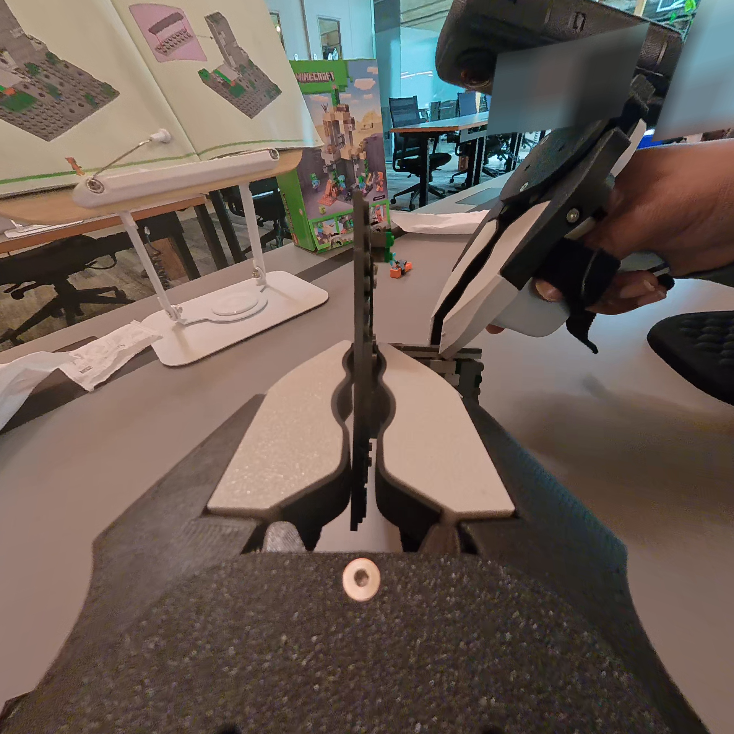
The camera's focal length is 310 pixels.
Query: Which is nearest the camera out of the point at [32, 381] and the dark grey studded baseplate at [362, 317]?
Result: The dark grey studded baseplate at [362, 317], it seems.
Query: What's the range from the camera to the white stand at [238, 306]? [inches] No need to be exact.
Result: Roughly 17 inches.
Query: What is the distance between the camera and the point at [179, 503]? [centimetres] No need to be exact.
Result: Its depth is about 6 centimetres.
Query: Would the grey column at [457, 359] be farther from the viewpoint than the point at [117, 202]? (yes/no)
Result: no
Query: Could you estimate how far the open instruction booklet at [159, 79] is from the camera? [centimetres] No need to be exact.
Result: The depth is 29 centimetres.
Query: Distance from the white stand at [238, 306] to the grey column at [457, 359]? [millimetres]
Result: I'd say 334 millimetres.
